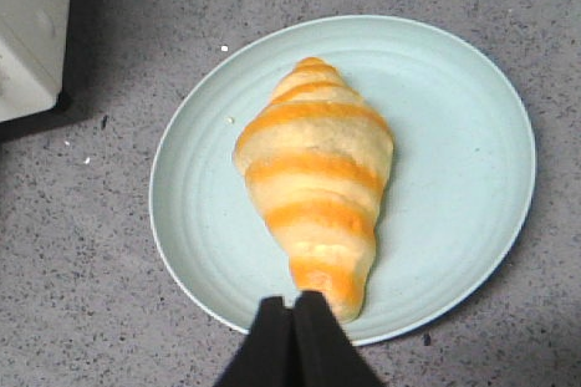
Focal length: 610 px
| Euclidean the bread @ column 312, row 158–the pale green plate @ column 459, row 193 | 8.1 cm |
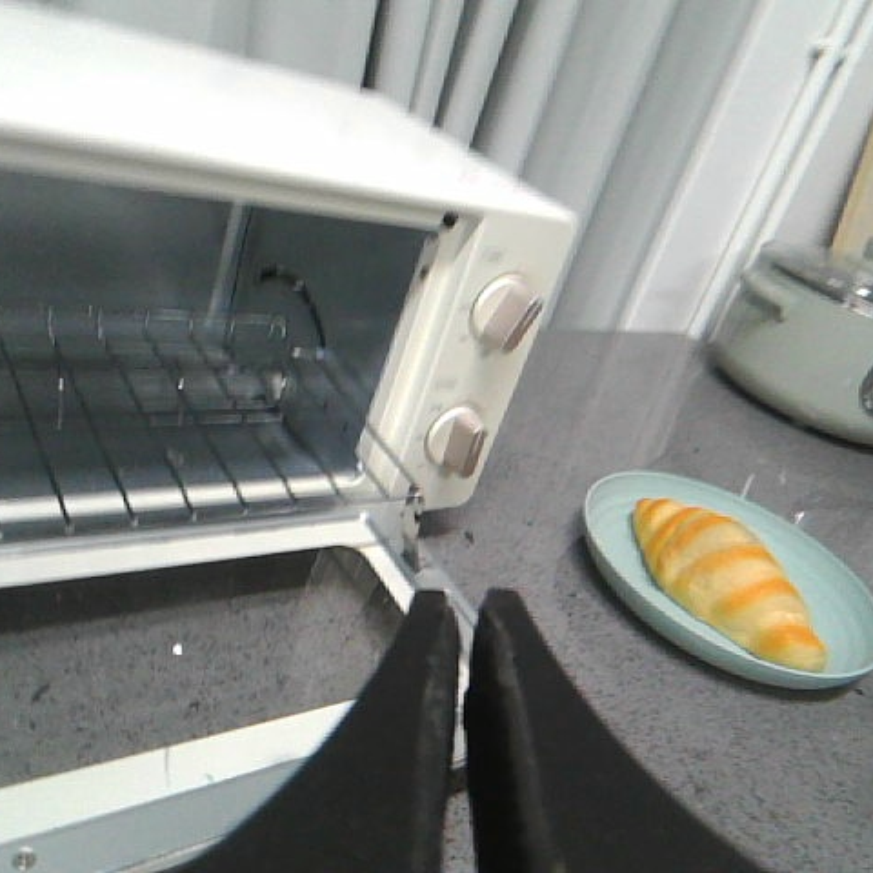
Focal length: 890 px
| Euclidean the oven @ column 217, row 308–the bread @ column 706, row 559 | 35.1 cm |
